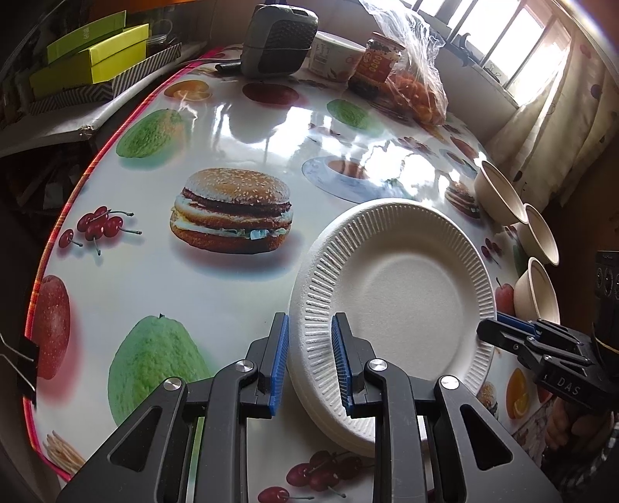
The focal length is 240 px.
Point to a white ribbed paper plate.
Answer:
(406, 294)

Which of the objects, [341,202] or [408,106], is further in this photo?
[408,106]

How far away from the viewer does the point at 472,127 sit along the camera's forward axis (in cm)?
59.3

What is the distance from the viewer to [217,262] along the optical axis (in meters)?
0.152

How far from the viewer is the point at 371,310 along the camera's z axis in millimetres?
146

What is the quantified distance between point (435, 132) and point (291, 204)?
0.423 meters

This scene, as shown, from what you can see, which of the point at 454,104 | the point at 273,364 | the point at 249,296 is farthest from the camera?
the point at 454,104

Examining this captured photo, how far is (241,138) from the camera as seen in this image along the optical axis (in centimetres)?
21.3

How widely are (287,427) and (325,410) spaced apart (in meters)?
0.032

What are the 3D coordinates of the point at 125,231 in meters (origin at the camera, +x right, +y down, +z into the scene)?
(-0.137, -0.022, 0.139)

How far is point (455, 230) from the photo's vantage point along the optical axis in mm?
166

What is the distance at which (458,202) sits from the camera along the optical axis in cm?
28.1

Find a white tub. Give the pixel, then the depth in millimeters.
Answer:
(337, 58), 320 millimeters

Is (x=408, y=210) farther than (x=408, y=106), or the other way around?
(x=408, y=106)

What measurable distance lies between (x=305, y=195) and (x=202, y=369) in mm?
155

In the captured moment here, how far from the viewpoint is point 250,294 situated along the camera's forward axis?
14.9cm

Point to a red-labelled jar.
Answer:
[379,58]

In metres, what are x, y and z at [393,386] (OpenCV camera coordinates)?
(0.027, 0.040, 0.066)

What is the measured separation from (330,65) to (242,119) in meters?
0.260

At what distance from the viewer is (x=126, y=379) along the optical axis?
0.100 m

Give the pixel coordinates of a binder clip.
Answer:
[23, 364]
